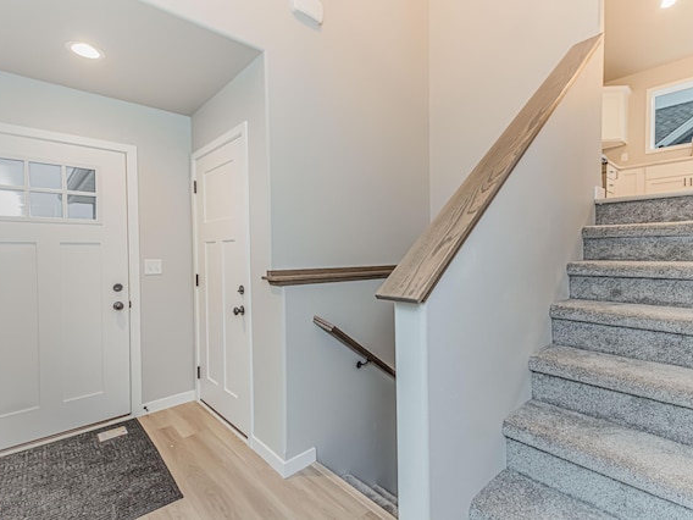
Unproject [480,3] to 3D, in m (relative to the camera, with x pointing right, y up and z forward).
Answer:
(1.02, 1.95, 2.71)

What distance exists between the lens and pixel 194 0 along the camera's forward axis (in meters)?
1.79

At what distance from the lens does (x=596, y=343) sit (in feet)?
5.19

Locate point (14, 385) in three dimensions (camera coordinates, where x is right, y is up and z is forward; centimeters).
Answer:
(-205, -77, 234)

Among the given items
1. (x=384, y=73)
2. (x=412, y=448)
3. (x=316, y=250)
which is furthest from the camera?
(x=384, y=73)

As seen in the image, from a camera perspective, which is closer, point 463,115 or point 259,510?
point 259,510

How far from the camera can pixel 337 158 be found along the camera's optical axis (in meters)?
2.30

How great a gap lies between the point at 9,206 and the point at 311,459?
239 cm

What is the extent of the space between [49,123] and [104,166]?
371 mm

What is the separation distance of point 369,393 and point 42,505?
1.74 metres

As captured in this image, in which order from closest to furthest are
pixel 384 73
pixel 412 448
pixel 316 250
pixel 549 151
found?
1. pixel 412 448
2. pixel 549 151
3. pixel 316 250
4. pixel 384 73

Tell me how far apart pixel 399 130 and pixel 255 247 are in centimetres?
143

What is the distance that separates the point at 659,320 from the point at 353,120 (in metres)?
1.96

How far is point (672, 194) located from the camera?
76.0 inches

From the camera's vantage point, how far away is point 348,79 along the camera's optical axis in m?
2.38

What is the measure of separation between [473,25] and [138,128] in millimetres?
2651

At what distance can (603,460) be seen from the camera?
3.69 feet

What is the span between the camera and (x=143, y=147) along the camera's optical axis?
2801mm

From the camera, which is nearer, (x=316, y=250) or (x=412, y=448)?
(x=412, y=448)

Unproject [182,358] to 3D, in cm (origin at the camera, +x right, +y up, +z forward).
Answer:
(-131, -79, 298)

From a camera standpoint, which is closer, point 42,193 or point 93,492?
point 93,492

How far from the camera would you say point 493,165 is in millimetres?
1376

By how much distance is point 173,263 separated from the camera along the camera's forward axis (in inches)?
116
